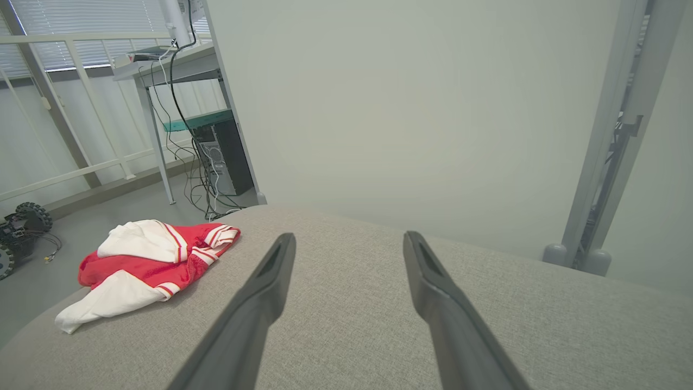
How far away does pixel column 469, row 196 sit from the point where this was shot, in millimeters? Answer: The camera is separated from pixel column 469, row 196 by 619 millimeters.
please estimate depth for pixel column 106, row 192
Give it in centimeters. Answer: Pixel column 106, row 192 has a depth from the camera of 206.2 centimeters.
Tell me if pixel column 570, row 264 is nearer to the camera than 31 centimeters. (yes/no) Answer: No
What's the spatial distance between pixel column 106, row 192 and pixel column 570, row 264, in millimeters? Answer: Pixel column 106, row 192 and pixel column 570, row 264 sit about 2816 millimeters from each other.
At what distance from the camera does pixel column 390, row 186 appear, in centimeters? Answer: From where the picture was taken, pixel column 390, row 186 is about 72.6 centimeters away.
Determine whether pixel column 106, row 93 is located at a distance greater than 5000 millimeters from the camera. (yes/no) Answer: No
